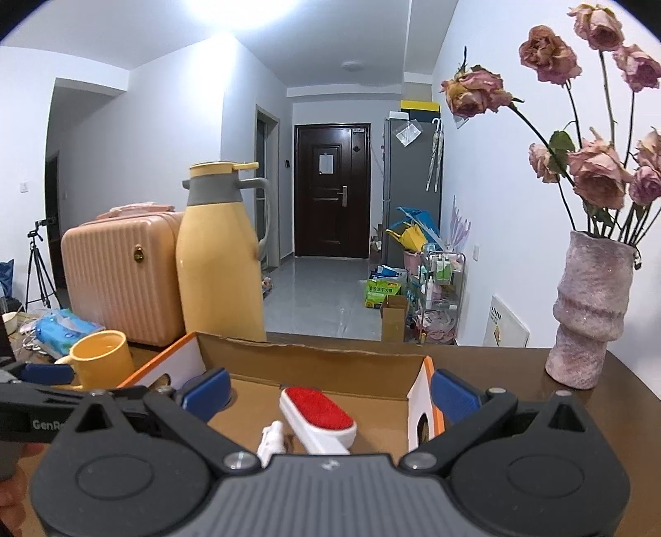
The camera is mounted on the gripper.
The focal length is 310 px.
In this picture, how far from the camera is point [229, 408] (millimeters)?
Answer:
367 mm from the camera.
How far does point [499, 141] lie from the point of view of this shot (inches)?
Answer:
47.0 in from the camera.
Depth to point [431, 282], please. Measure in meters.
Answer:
1.938 m, roughly.
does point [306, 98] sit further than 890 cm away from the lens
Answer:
Nope
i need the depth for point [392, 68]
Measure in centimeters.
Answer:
It's about 303.6 cm away.
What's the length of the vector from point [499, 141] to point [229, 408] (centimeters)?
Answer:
My estimate is 155.4 cm.
